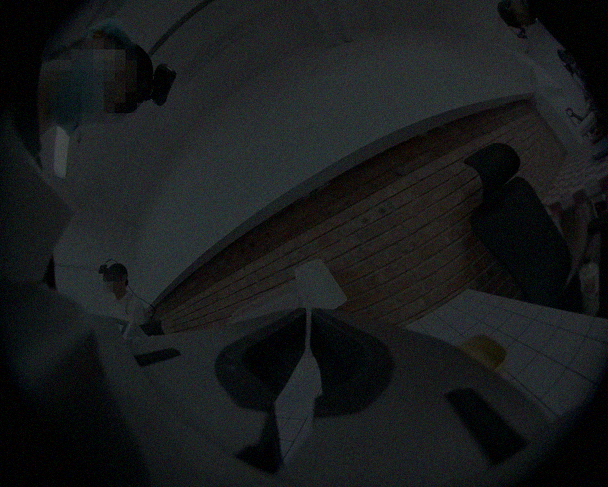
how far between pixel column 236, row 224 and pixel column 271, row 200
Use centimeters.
The direct distance between pixel column 236, row 224 and pixel column 271, row 200 works out to 22.0 centimetres.
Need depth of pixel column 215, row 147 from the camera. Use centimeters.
Pixel column 215, row 147 has a depth from the camera of 85.7 centimetres.
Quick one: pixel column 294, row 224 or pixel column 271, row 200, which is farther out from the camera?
Between pixel column 294, row 224 and pixel column 271, row 200, the one that lies farther from the camera is pixel column 294, row 224.
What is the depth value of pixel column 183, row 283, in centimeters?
By my estimate, pixel column 183, row 283 is 102.8 centimetres from the camera.
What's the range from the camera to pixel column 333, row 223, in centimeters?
The camera is separated from pixel column 333, row 223 by 63.2 centimetres.
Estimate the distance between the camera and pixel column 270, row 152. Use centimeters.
Pixel column 270, row 152 appears at a camera distance of 64.6 centimetres.
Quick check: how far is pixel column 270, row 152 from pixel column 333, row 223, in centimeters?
The vector from pixel column 270, row 152 to pixel column 333, row 223 has a length of 47.4 centimetres.
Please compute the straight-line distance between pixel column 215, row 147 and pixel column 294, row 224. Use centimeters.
Going straight from pixel column 215, row 147 to pixel column 294, row 224 covers 88.9 centimetres.
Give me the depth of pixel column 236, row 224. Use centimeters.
From where the picture was taken, pixel column 236, row 224 is about 65.3 centimetres away.
